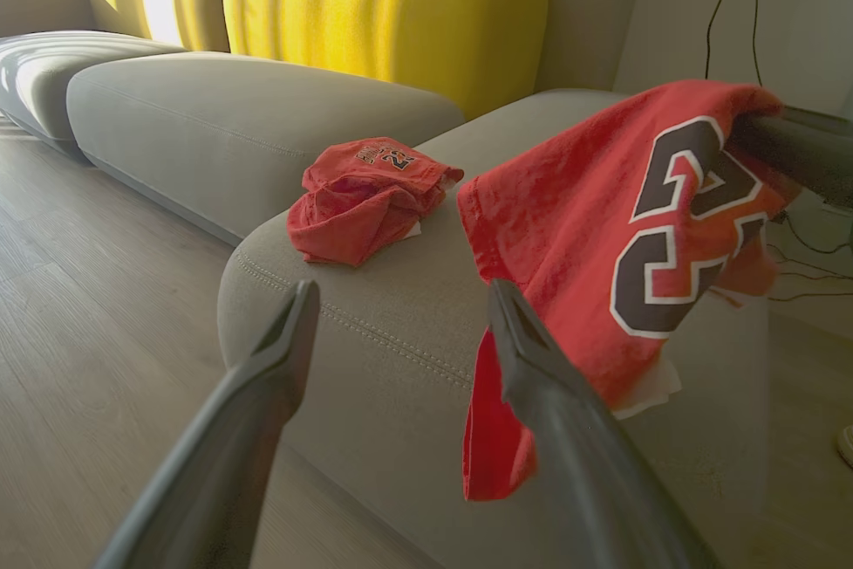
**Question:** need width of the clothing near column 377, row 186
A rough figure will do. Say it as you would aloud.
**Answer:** seven inches

